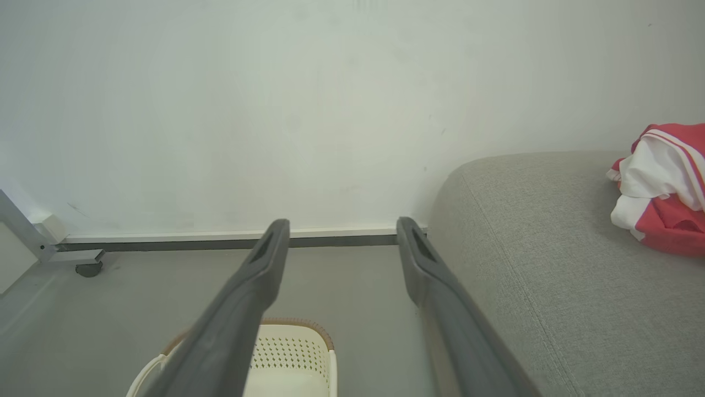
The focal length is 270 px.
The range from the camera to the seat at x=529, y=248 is thirty-one centimetres.
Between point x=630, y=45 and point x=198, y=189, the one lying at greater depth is point x=198, y=189.
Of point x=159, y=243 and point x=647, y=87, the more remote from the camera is point x=159, y=243.
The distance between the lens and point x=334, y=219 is seventy-two centimetres.
